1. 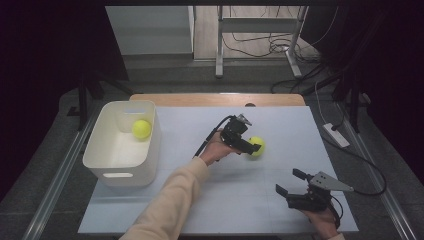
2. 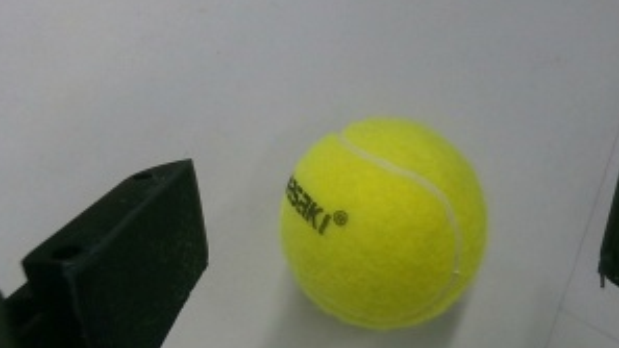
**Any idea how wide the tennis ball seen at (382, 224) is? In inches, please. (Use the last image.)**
Roughly 2.4 inches

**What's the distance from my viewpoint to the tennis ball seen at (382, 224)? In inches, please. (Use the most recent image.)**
Roughly 4.6 inches

